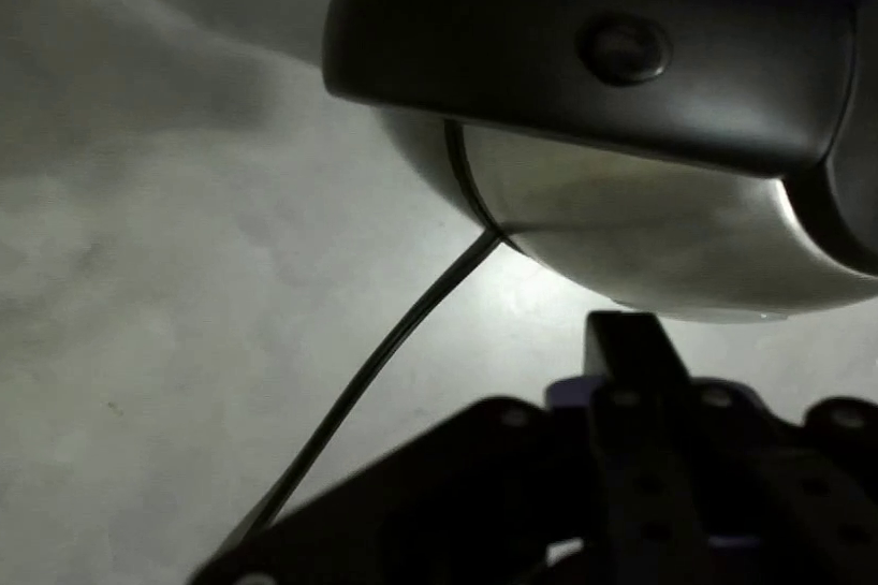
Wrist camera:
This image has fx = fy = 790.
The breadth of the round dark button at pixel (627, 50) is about 1.9 centimeters.
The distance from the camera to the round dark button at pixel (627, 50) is 16.3 centimeters.
